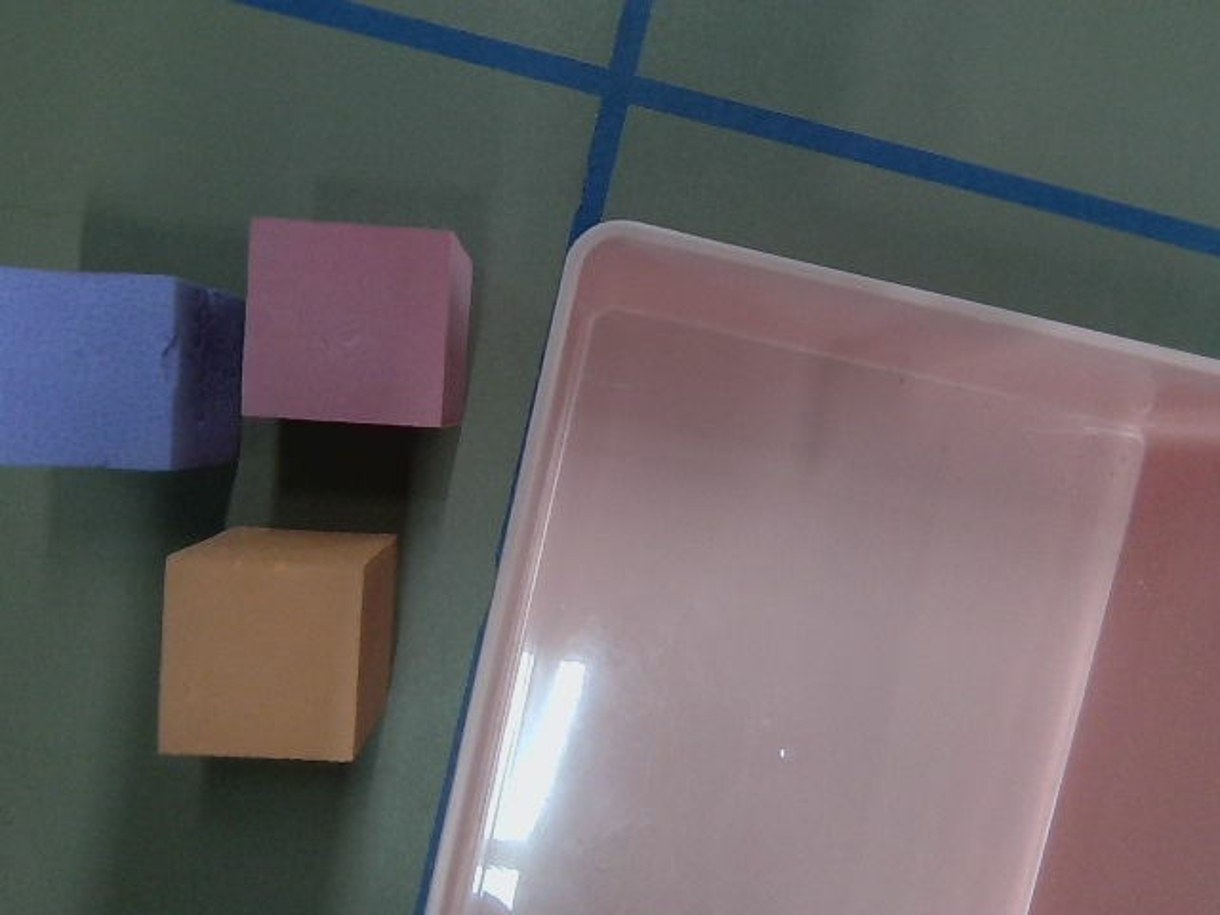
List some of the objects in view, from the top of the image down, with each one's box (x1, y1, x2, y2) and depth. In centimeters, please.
- pink cube: [242, 217, 473, 427], 27.1 cm
- pink plastic bin: [427, 223, 1220, 915], 34.1 cm
- blue cube: [0, 267, 244, 471], 26.2 cm
- orange cube: [158, 528, 396, 762], 27.1 cm

